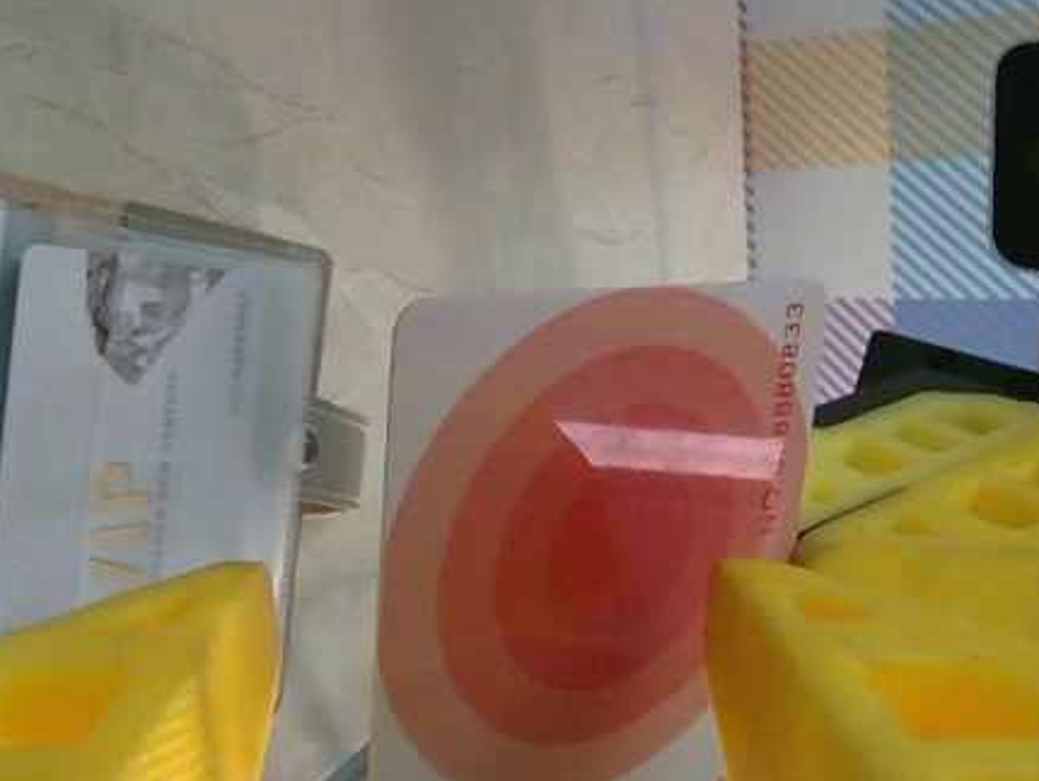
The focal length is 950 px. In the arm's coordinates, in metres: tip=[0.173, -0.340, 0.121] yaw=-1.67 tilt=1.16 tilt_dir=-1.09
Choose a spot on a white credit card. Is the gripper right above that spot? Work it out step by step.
White credit card: at (148, 443)
Where the gripper would land: (489, 611)
Offset right in the picture ≈ 0.041 m, after correcting for the viewing angle (in raw pixels, the point is left of the landing spot)
Offset up in the picture ≈ 0.007 m
Picture right, in the arm's axes = (cos(yaw), sin(yaw)) = (cos(-1.67), sin(-1.67)) = (-0.099, -0.995)
Picture up, in the arm's axes = (-sin(yaw), cos(yaw)) = (0.995, -0.099)
Move = offset right × picture right + offset up × picture up = 0.041 × (-0.099, -0.995) + 0.007 × (0.995, -0.099) = (0.003, -0.041) m
Target = tip + move = (0.173, -0.340) + (0.003, -0.041) = (0.176, -0.381) m
Length of the move = √(0.003² + (-0.041)²) = 0.041 m
Lined up (within 0.02 m)? 0.041 ≥ 0.02, so no
